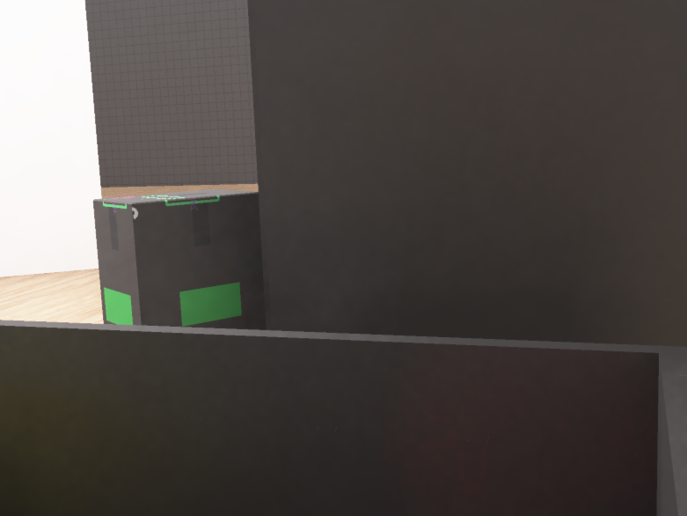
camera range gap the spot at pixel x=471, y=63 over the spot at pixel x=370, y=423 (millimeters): 100
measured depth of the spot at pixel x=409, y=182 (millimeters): 469
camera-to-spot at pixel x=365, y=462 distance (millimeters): 353
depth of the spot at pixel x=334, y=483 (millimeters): 360
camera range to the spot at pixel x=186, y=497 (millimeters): 385
